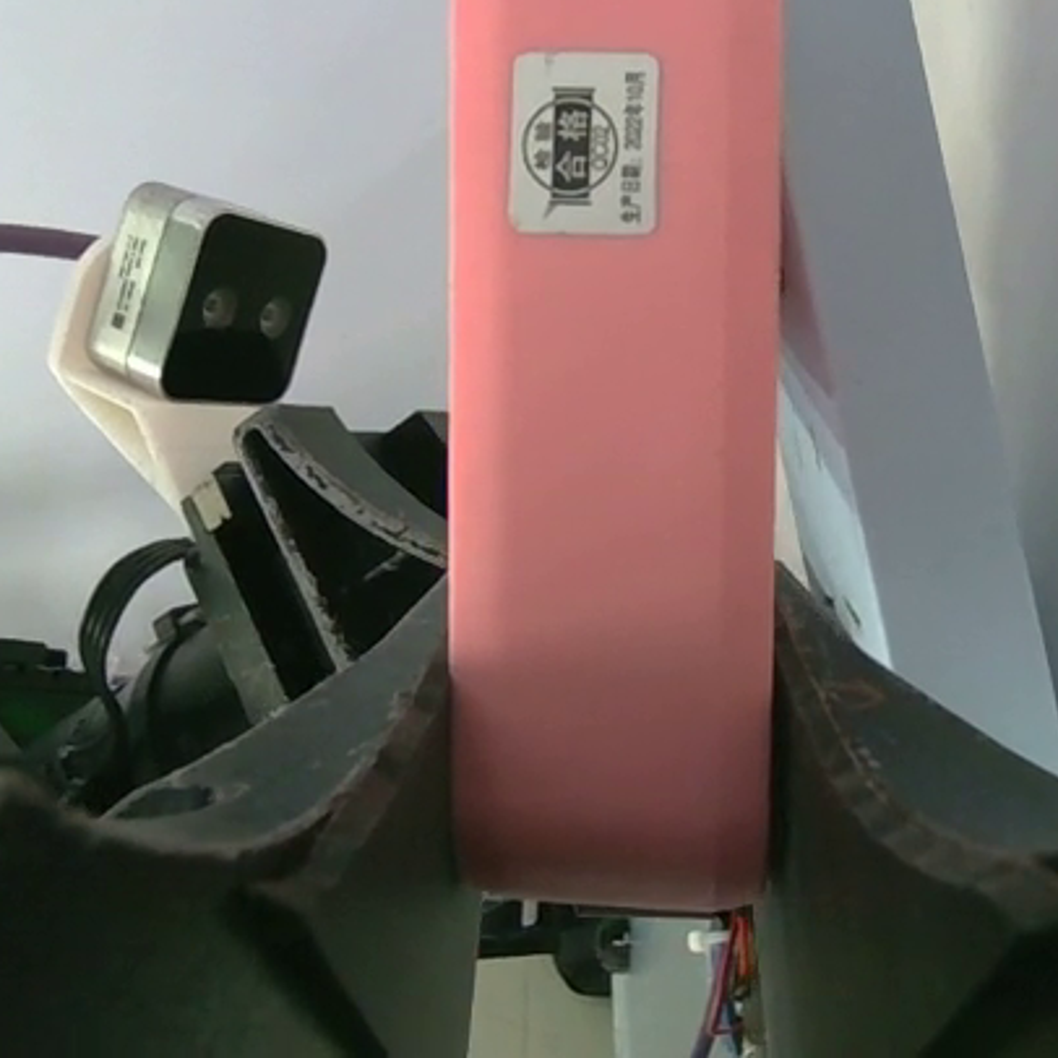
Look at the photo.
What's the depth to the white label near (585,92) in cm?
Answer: 10 cm
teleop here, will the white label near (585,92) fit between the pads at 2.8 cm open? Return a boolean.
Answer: true
